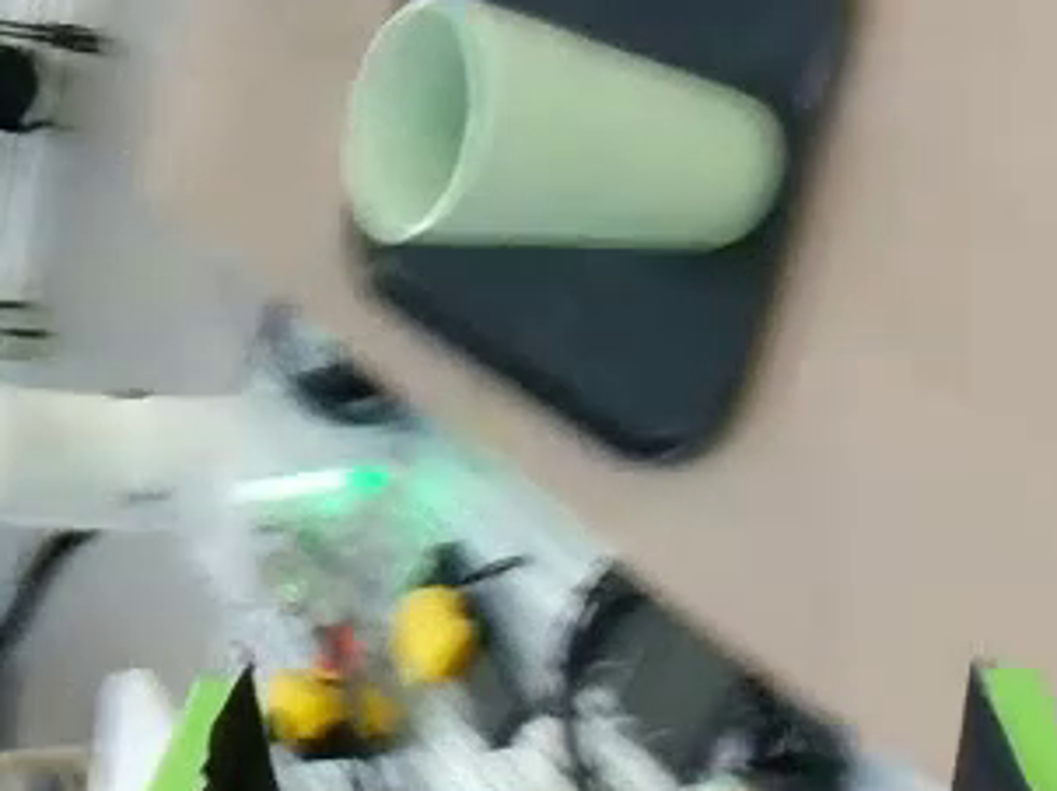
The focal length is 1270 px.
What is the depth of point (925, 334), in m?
0.46
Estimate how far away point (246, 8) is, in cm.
96.3
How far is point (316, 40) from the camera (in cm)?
86.4
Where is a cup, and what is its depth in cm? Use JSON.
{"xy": [495, 127], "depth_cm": 41.9}
